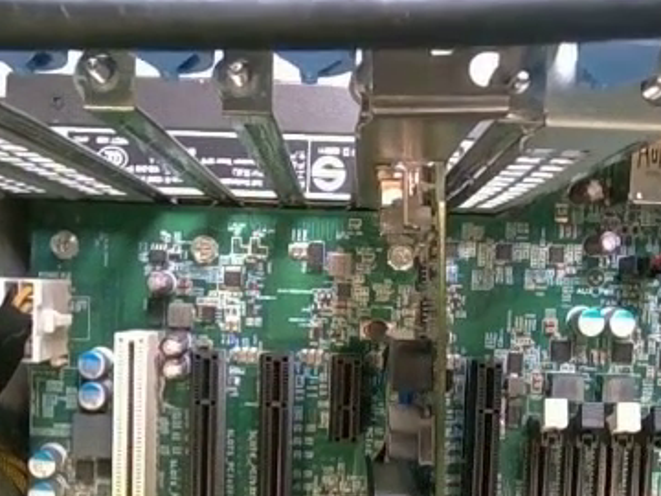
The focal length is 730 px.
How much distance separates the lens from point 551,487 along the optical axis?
0.209 metres

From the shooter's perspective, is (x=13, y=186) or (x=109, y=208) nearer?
(x=13, y=186)

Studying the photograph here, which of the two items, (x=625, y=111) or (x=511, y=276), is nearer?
(x=625, y=111)

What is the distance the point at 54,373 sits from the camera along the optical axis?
0.215 meters

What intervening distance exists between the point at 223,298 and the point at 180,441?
0.045 m

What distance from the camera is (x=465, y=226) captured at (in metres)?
0.218

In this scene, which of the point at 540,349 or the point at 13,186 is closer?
the point at 13,186

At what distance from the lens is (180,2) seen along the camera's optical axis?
0.249 feet

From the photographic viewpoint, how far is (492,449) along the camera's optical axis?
0.204 metres

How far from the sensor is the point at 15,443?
212 mm

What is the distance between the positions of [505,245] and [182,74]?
0.135 m

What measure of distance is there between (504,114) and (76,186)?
12.2 cm

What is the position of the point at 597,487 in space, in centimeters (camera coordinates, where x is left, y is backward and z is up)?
(-8.0, -20.7, -7.2)

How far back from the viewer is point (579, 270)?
21.6cm

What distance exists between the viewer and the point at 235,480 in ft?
0.696

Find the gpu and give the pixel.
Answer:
(421, 417)

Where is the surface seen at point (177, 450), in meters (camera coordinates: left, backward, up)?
(0.046, -0.213, -0.061)

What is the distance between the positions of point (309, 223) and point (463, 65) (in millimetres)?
119
